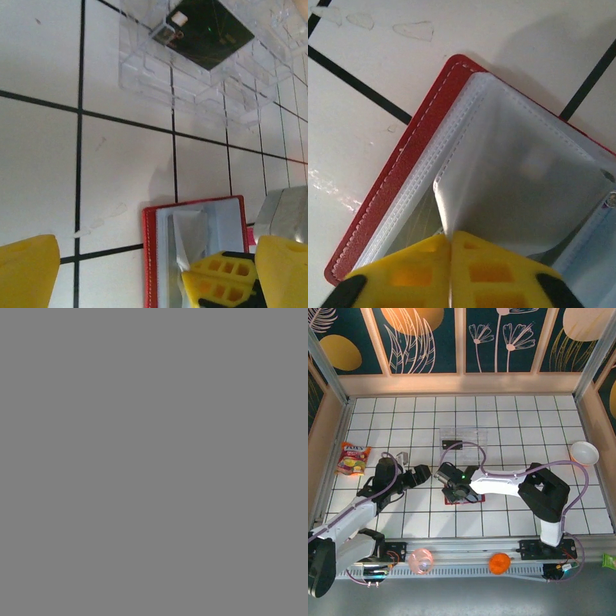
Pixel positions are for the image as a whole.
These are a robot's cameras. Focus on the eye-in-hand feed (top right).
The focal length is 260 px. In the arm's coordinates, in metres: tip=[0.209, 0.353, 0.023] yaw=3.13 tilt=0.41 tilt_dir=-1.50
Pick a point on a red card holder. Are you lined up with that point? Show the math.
Red card holder: at (394, 178)
Spot straight below the gripper: (450, 234)
Offset right in the picture ≈ -0.021 m
Offset up in the picture ≈ 0.024 m
Picture right, in the arm's axes = (cos(yaw), sin(yaw)) = (cos(3.13), sin(3.13)) = (-1.000, 0.012)
Picture up, in the arm's axes = (-sin(yaw), cos(yaw)) = (-0.012, -1.000)
Move = offset right · picture right + offset up · picture up = -0.021 · (-1.000, 0.012) + 0.024 · (-0.012, -1.000) = (0.021, -0.024) m
New position = tip + move = (0.209, 0.353) + (0.021, -0.024) = (0.230, 0.329) m
Distance to move = √(0.021² + (-0.024)²) = 0.032 m
Lined up (within 0.02 m)? 0.032 ≥ 0.02, so no
